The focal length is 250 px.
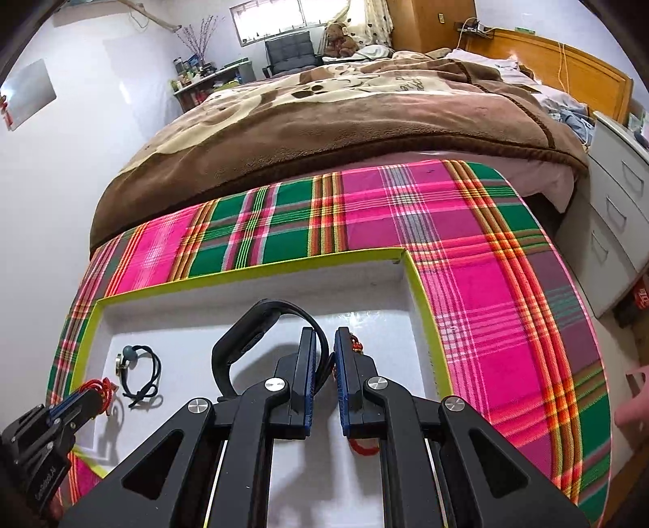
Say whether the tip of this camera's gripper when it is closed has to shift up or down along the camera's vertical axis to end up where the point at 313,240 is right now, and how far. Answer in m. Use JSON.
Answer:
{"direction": "up", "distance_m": 0.063}

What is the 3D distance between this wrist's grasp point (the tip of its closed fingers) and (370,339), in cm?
3.0

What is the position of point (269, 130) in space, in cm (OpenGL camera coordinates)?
(-13.4, 35.7, -54.6)

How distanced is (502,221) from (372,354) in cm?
16.1

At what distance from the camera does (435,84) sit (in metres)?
0.664

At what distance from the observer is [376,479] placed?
92 mm

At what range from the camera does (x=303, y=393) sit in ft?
0.239

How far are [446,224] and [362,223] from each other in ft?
0.229

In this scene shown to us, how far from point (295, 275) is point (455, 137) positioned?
52.4cm

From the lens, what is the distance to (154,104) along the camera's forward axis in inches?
56.59

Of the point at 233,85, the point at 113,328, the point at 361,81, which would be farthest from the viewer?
the point at 233,85

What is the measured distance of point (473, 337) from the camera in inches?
5.00

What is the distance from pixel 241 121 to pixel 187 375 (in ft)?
2.247

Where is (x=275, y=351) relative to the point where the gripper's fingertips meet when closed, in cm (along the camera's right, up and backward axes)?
(-3.0, -1.2, -1.8)

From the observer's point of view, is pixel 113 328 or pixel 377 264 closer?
pixel 377 264

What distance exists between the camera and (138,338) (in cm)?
17.5

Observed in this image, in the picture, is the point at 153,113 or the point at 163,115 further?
the point at 163,115

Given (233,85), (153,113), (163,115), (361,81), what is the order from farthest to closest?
(233,85)
(163,115)
(153,113)
(361,81)

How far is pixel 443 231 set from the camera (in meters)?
0.179

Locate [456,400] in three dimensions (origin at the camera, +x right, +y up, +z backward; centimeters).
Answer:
(4.2, -4.0, -6.3)

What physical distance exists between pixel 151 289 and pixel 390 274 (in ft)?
0.583

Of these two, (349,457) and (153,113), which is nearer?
(349,457)

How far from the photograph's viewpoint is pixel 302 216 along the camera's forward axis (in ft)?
0.721

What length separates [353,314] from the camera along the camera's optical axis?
0.152 metres

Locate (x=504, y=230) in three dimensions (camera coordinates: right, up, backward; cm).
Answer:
(15.3, 3.5, -16.7)

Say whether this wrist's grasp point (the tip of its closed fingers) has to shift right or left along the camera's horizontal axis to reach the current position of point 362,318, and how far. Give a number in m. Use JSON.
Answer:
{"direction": "right", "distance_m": 0.023}

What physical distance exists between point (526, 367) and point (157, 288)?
261 millimetres
